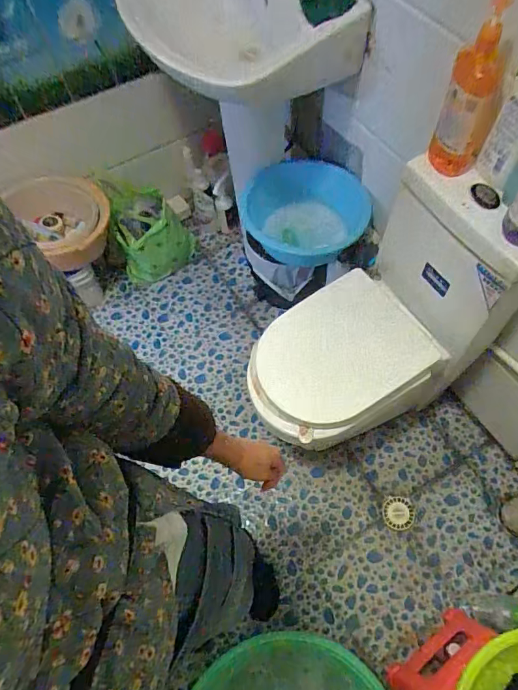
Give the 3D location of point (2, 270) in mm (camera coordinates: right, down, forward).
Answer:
(-103, -29, 183)

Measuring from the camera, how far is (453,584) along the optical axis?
46.98 inches

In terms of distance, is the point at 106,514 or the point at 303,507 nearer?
the point at 106,514

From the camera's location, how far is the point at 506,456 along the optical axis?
136.4cm

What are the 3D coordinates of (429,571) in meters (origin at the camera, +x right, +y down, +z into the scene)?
(0.528, 0.701, 1.225)

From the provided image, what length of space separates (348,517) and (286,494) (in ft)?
0.70

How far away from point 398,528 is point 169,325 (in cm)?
113.6

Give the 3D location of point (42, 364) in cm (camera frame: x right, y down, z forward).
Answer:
(-10.4, 1.0, 21.4)

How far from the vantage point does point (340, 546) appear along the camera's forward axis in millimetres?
1267

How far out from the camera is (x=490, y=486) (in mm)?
1325

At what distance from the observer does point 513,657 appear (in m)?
0.83

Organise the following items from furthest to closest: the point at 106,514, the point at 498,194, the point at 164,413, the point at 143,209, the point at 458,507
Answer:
the point at 143,209 > the point at 458,507 > the point at 498,194 > the point at 164,413 > the point at 106,514

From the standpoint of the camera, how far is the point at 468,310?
1027 mm

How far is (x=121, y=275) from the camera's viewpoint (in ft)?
6.07

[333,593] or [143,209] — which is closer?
[333,593]

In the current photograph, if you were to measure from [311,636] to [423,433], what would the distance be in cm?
74.1

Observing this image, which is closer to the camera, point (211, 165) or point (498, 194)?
point (498, 194)

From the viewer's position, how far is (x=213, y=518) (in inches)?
19.92

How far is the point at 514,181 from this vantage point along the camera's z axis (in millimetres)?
857

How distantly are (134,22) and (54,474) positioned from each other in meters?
1.00

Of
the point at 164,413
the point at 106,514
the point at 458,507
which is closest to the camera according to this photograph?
the point at 106,514

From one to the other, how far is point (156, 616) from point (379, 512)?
1.15 metres

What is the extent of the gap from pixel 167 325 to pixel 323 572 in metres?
1.08
